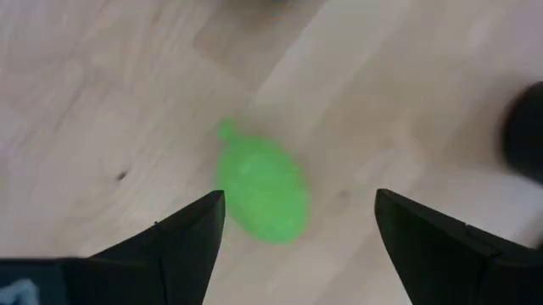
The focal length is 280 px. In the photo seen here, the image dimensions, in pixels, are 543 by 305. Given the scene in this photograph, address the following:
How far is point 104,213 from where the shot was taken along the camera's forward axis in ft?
0.578

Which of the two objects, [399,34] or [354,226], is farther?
[354,226]

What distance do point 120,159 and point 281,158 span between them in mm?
102

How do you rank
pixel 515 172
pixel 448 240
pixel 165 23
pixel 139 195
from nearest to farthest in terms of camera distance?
pixel 448 240 < pixel 165 23 < pixel 139 195 < pixel 515 172

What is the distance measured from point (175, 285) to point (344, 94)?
15.9cm

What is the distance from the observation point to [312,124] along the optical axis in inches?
7.41

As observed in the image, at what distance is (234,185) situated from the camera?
18.3 centimetres

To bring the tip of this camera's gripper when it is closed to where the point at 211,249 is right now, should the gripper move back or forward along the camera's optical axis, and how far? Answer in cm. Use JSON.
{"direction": "back", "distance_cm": 2.0}

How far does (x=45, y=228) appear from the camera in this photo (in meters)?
0.171

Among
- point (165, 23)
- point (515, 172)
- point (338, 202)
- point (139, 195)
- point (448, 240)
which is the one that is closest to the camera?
point (448, 240)

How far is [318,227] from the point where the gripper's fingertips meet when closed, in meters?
0.110

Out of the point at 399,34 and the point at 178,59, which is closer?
the point at 178,59

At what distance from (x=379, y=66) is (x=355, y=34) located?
0.092 feet

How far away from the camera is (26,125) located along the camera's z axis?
6.11 inches

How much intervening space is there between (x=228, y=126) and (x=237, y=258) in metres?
0.098

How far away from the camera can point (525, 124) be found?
200 mm

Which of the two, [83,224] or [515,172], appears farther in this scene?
[515,172]

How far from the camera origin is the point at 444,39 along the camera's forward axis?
0.626 feet

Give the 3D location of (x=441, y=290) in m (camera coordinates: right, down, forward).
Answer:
(0.043, 0.035, 0.070)

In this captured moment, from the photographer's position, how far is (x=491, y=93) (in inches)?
8.24

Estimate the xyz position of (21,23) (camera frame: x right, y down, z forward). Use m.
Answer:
(-0.131, -0.068, 0.143)

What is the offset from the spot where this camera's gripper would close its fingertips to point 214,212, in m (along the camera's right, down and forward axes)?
(-0.030, 0.001, -0.019)

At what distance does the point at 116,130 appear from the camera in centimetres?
16.5

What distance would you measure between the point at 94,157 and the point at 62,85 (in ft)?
0.143

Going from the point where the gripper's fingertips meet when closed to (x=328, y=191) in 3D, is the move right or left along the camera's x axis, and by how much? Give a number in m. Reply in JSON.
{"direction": "right", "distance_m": 0.031}

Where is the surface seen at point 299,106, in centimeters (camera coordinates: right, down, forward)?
(1.8, -3.1, 18.3)
